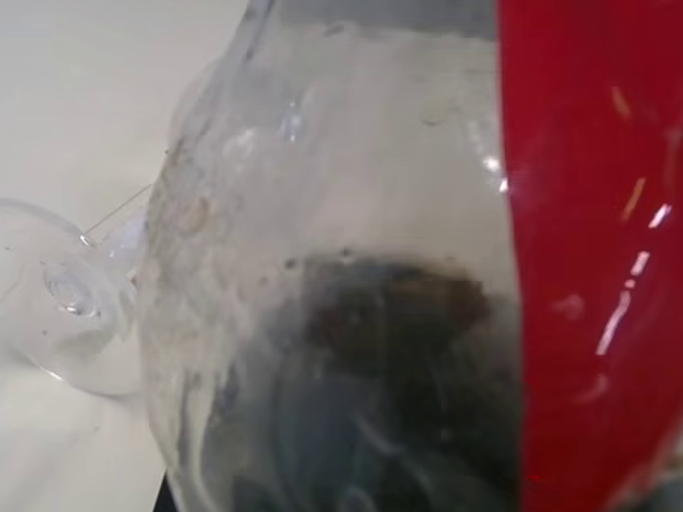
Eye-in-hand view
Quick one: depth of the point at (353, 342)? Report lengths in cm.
12.7 cm, roughly.
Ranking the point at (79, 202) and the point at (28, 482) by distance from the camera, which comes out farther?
The point at (79, 202), by depth.
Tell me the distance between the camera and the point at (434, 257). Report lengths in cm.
It's about 16.8 cm away.
